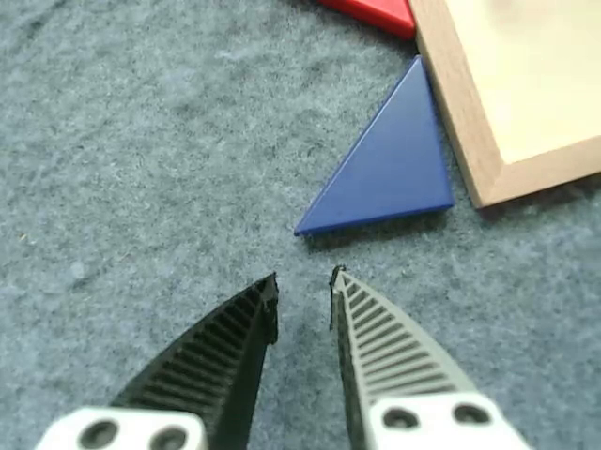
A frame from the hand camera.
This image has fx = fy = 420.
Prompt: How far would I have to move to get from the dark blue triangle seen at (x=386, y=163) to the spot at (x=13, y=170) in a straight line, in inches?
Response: about 5.2 inches

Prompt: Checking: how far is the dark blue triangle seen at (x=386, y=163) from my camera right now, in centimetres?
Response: about 12.6 centimetres

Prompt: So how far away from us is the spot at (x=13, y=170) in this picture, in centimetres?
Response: about 15.5 centimetres

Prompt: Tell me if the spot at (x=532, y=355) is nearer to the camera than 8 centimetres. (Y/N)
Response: N

